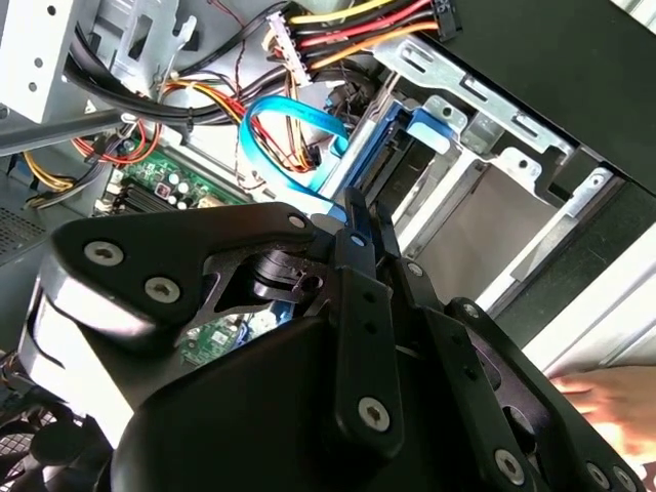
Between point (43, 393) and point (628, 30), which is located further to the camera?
point (43, 393)

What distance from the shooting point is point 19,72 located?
6.06 inches

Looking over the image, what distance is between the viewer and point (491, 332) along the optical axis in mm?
112

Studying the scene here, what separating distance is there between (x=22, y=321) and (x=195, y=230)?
0.349m

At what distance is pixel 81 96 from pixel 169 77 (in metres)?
0.055

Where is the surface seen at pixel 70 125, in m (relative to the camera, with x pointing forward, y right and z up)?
(0.238, -0.152, 0.070)

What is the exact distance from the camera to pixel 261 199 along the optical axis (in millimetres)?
327

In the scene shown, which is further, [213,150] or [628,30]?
[213,150]

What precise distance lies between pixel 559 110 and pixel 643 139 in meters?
0.030

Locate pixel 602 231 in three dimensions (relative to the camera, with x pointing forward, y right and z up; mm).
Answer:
(146, 100, 5)

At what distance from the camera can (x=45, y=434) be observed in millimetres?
316

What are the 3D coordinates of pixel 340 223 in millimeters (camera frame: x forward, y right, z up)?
(133, 5, 6)

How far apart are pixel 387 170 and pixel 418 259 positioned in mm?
180

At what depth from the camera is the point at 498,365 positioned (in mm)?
104

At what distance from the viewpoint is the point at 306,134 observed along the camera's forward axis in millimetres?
296

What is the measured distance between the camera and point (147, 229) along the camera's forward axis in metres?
0.083

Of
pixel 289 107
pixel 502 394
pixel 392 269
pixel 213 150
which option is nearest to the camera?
pixel 502 394

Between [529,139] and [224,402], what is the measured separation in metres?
0.132

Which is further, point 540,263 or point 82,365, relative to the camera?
point 540,263

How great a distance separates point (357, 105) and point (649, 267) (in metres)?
0.274

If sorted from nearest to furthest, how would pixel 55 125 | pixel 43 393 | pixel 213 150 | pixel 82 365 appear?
pixel 82 365, pixel 55 125, pixel 213 150, pixel 43 393

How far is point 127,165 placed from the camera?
0.320 meters

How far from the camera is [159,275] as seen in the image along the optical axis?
0.074 m
